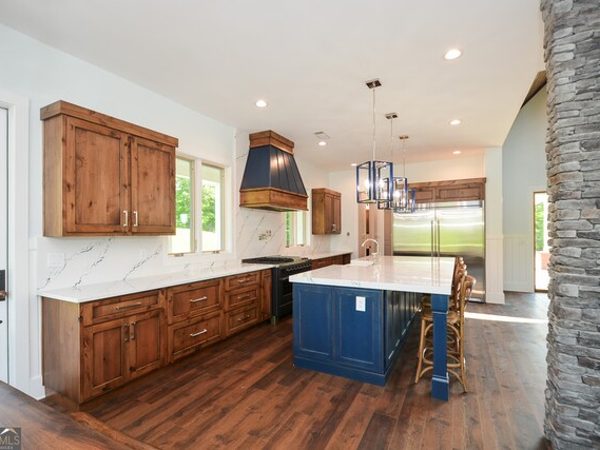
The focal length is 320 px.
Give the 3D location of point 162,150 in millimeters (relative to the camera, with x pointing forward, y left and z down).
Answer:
(3338, 1445, -786)

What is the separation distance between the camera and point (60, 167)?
8.20 ft

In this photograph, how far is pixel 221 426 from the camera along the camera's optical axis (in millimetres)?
2246

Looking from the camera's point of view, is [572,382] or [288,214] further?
[288,214]

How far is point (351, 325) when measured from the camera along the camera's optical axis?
296 centimetres

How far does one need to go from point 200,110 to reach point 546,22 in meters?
3.55

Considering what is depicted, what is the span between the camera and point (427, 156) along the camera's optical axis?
6836mm

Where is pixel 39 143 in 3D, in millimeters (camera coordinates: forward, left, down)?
(2621, 2176, -677)

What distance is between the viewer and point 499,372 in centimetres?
316

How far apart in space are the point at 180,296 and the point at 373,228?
19.1 ft

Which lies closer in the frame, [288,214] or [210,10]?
[210,10]

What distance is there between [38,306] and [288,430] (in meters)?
2.24

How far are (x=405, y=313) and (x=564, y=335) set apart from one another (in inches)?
77.5

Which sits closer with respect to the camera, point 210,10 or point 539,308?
point 210,10

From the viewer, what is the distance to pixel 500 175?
20.1 feet

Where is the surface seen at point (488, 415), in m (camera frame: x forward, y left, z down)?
(2.43, -1.40, 1.42)

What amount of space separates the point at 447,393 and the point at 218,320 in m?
2.41

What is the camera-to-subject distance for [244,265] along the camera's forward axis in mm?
4580

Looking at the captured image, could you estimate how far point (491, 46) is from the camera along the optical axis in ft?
9.28

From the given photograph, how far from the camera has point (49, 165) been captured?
8.51 ft

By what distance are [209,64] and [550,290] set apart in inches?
131

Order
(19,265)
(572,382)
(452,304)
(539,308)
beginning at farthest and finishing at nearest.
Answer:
(539,308)
(452,304)
(19,265)
(572,382)

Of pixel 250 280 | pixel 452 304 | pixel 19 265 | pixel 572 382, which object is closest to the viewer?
pixel 572 382
